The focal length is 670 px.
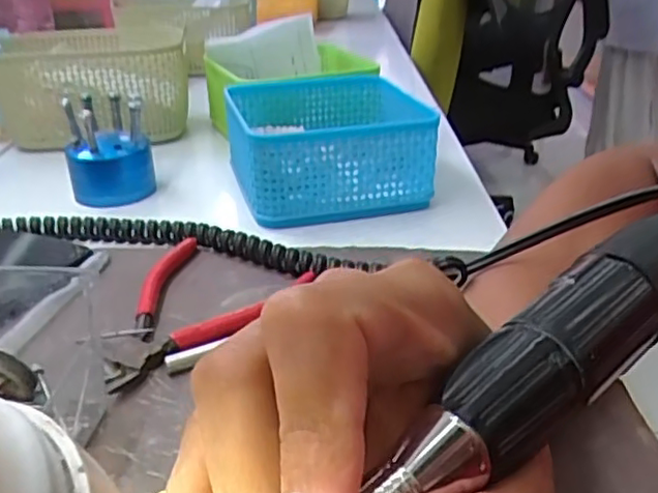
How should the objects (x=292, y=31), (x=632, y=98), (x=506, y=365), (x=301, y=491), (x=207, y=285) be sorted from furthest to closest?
1. (x=632, y=98)
2. (x=292, y=31)
3. (x=207, y=285)
4. (x=506, y=365)
5. (x=301, y=491)

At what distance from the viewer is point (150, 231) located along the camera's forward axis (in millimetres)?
421

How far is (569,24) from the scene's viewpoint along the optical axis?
5.744 ft

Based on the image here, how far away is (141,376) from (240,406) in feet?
0.585

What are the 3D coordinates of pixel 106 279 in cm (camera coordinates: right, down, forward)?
(-12.6, 1.8, 37.9)

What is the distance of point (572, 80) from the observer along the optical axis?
178.9cm

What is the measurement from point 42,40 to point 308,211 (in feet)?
1.238

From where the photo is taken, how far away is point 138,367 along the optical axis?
0.964 feet

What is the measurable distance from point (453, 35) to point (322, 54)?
38.9 centimetres

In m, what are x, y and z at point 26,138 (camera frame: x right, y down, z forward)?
(-0.273, -0.098, 0.604)

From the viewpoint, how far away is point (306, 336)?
0.412 feet

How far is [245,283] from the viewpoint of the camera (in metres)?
0.372

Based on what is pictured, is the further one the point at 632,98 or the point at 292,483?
the point at 632,98

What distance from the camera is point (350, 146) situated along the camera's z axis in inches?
16.87

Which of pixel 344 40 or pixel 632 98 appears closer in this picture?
pixel 344 40

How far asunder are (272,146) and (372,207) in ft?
0.266

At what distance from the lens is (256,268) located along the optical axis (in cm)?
38.6

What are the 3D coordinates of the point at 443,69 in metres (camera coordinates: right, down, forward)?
(0.177, -0.274, 1.040)

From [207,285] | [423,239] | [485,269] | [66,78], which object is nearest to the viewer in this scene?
[485,269]

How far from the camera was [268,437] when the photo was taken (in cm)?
13.1

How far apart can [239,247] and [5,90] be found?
12.35 inches

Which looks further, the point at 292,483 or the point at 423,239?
the point at 423,239

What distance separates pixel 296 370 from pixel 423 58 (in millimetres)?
916
